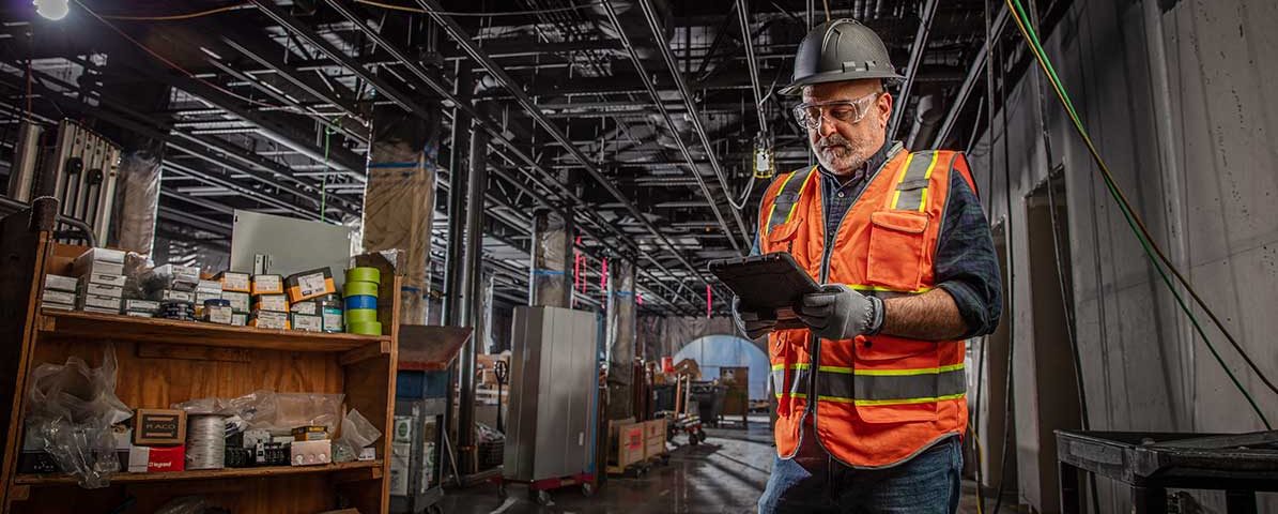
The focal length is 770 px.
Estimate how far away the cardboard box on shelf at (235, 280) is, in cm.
289.3
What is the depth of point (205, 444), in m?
2.73
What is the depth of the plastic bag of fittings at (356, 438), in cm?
315.4
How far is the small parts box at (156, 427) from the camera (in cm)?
266.0
